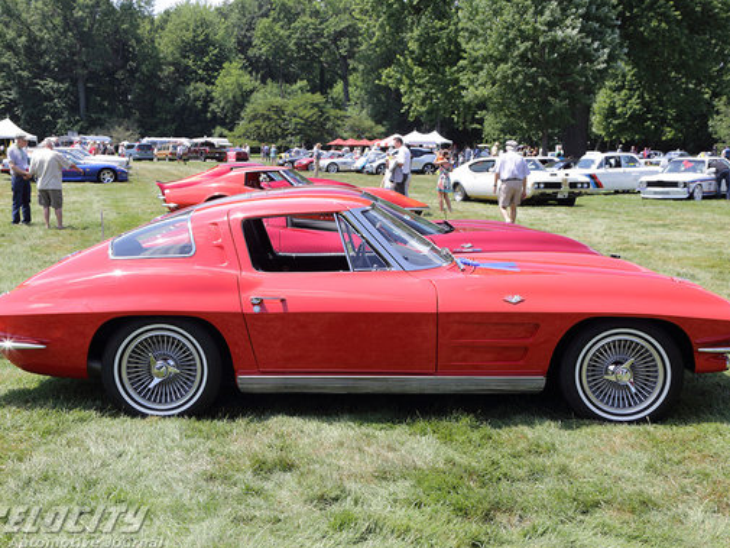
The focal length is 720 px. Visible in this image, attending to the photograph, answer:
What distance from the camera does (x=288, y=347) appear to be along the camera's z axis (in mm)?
4387

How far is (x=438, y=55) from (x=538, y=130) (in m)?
7.35

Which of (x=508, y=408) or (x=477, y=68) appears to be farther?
(x=477, y=68)

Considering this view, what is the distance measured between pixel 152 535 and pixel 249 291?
5.32 ft

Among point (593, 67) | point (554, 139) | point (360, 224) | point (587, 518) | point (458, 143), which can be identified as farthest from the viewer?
point (458, 143)

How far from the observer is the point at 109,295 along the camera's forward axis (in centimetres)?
443

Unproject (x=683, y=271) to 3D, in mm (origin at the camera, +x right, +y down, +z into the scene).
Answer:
(4205, -38, 9591)

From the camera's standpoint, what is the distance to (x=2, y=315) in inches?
177

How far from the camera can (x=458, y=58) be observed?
3780cm

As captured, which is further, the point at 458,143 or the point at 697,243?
the point at 458,143

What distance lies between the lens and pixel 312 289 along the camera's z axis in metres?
4.41

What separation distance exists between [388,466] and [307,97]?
2479 inches

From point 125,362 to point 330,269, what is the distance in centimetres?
141

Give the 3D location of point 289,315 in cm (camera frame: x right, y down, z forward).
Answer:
(-45, 25, 435)

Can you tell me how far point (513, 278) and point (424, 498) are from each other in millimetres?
1555

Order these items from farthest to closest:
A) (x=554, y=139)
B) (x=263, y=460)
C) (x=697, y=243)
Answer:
(x=554, y=139)
(x=697, y=243)
(x=263, y=460)

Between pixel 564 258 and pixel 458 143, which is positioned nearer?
pixel 564 258

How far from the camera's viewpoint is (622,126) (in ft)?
176

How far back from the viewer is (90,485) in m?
3.70

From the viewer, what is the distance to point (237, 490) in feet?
11.9

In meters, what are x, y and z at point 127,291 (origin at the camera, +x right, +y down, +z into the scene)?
(-1.45, 0.11, 4.43)

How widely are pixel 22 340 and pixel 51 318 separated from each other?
24cm

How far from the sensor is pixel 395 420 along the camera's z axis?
453 cm
